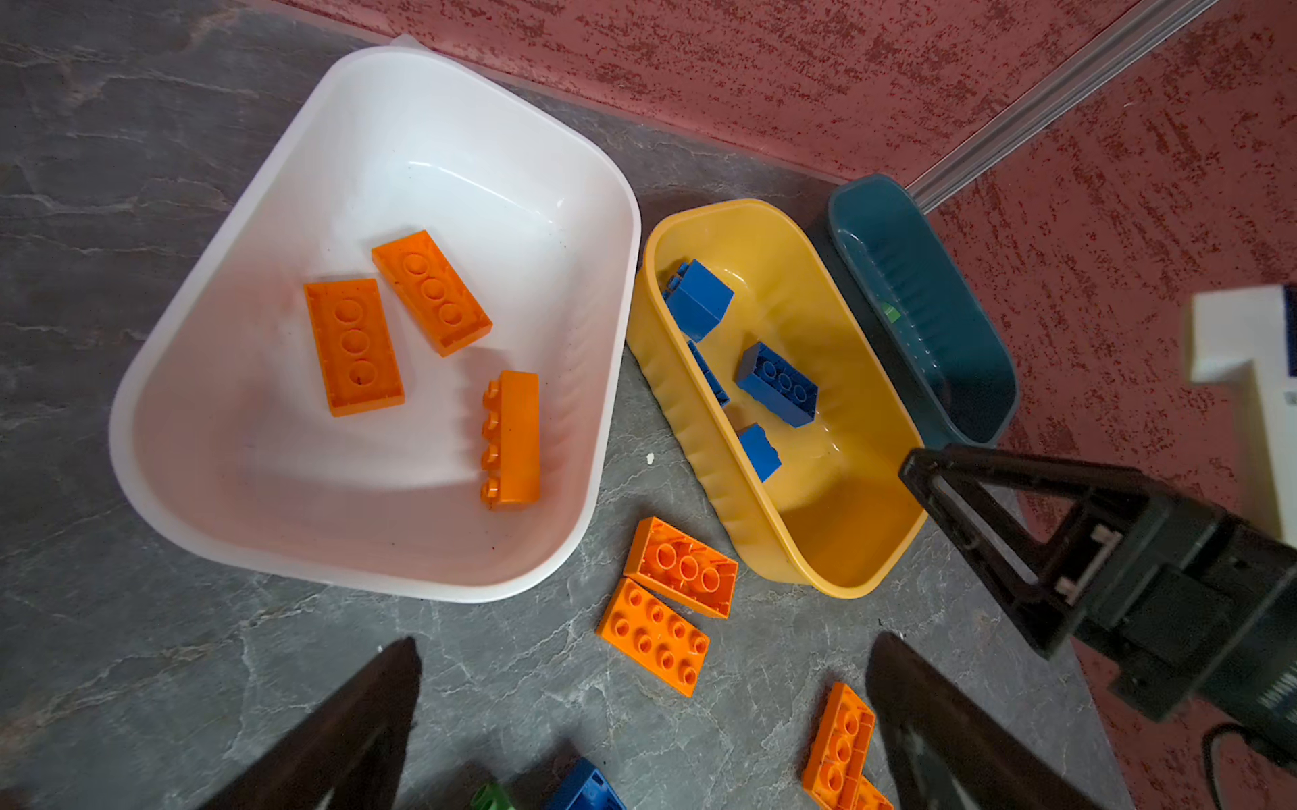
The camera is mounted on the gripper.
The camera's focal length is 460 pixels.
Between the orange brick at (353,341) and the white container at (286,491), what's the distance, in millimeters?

71mm

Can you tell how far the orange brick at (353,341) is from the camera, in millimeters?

226mm

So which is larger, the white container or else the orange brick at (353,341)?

the white container

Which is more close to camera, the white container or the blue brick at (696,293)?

the white container

